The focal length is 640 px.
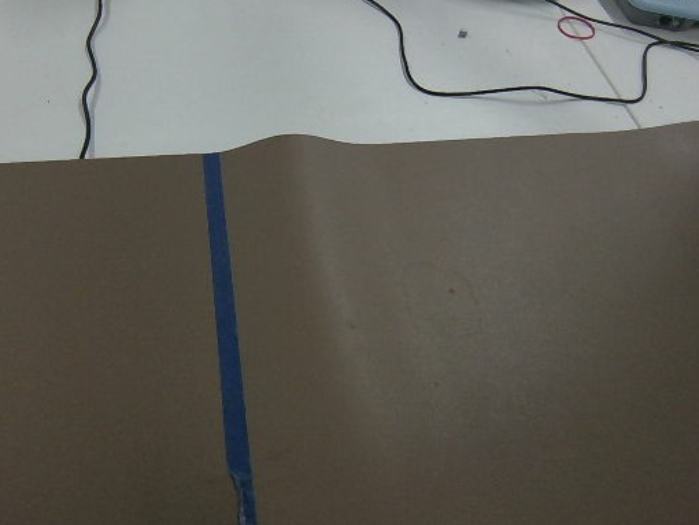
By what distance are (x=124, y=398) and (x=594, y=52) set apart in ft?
2.011

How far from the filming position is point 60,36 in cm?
60.9

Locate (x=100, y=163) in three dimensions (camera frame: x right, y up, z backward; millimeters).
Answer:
(-146, 58, -373)

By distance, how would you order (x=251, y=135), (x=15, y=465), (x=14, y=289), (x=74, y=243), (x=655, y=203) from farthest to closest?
(x=251, y=135)
(x=655, y=203)
(x=74, y=243)
(x=14, y=289)
(x=15, y=465)

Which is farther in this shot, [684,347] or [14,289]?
[684,347]

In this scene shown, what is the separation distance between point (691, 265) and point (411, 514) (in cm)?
22.8

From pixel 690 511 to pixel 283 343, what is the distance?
199 mm

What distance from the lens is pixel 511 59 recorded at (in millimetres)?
667

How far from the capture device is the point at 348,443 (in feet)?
0.939

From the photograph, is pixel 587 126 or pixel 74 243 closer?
pixel 74 243

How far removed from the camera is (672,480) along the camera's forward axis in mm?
292

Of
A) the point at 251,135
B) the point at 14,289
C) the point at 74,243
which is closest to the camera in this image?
the point at 14,289

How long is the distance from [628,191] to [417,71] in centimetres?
29.2

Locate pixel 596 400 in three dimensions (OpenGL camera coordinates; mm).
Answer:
(121, -68, -313)

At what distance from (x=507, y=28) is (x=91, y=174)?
507 millimetres

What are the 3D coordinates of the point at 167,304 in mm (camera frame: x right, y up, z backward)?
(-92, -21, -320)

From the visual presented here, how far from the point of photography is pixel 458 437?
29.3 cm

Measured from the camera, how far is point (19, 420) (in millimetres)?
276

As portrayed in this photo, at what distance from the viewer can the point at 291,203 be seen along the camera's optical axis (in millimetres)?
369

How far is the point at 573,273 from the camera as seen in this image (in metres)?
0.361

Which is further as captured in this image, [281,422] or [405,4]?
[405,4]

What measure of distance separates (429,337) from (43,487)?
0.188 meters

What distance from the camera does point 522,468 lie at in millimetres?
288
